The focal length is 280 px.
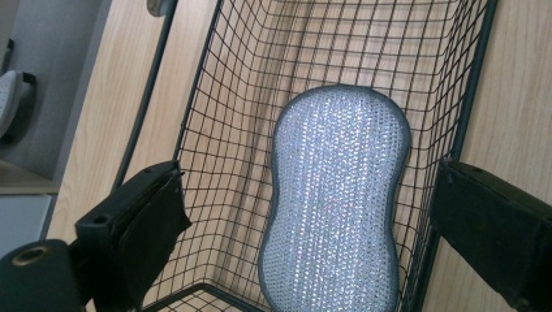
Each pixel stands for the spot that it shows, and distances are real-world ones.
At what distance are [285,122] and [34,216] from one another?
4.435 feet

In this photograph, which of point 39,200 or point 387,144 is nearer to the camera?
point 387,144

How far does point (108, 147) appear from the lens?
317mm

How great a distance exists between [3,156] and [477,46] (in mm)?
2027

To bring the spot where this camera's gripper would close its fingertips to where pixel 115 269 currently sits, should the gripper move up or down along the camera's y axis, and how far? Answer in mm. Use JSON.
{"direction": "down", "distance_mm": 17}

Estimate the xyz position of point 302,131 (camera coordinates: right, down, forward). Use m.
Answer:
(0.020, -0.018, 0.209)

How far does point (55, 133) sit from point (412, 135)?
1.607 m

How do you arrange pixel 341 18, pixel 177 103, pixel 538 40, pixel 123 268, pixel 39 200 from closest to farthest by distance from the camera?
1. pixel 123 268
2. pixel 538 40
3. pixel 341 18
4. pixel 177 103
5. pixel 39 200

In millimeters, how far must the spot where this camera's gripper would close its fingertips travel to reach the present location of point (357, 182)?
89

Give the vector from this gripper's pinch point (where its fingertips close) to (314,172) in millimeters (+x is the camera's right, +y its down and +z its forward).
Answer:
(18, 4, 88)

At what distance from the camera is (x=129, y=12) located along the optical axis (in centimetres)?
32.8

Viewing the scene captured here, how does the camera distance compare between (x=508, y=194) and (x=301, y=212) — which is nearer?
(x=508, y=194)

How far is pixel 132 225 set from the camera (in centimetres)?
6.3

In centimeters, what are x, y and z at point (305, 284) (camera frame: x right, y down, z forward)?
(2.0, 8.8, 19.3)

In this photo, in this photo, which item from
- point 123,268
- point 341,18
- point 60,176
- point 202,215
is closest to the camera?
point 123,268

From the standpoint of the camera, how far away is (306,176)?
0.203 metres

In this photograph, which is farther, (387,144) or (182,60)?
(182,60)

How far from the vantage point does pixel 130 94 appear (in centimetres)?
31.3

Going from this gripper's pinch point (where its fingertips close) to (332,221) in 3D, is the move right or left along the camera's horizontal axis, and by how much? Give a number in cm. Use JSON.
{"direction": "right", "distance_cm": 2.9}

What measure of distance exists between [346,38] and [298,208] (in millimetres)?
138

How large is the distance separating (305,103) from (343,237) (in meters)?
0.099

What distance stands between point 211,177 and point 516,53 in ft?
0.789

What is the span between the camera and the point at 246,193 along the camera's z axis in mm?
241

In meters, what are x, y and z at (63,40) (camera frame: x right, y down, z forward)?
(-1.048, -0.568, 1.378)

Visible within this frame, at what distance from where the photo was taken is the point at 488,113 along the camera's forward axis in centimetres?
18.0

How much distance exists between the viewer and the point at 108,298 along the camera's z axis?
62 millimetres

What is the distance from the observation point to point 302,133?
20.9 cm
